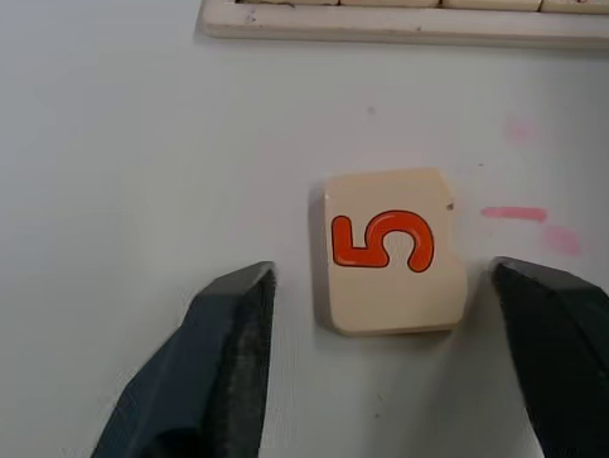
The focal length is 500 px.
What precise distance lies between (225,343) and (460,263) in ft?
0.177

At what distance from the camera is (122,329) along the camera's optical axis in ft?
0.332

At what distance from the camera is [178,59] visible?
0.422ft

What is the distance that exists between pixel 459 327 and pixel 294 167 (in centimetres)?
5.0

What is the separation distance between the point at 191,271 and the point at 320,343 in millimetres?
31

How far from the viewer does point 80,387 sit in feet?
0.319

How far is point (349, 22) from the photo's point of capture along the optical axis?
4.99 inches

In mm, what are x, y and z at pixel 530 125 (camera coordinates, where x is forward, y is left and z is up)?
(113, -53, 24)

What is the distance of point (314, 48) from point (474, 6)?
0.142ft

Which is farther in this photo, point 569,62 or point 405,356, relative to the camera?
point 569,62

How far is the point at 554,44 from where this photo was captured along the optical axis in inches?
4.77

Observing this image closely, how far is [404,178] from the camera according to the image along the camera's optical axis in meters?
0.106

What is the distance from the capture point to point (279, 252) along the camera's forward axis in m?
0.105

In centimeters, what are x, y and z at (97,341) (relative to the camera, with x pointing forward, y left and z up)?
(10.1, 4.1, -2.2)

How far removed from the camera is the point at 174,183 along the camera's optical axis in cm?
11.4

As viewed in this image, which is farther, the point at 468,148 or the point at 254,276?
the point at 468,148

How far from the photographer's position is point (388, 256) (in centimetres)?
10.0

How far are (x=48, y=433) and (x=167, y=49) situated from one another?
9.3 cm

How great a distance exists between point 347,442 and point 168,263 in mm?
51

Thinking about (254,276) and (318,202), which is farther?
(318,202)

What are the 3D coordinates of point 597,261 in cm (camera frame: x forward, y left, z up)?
(9.9, -6.1, -0.7)
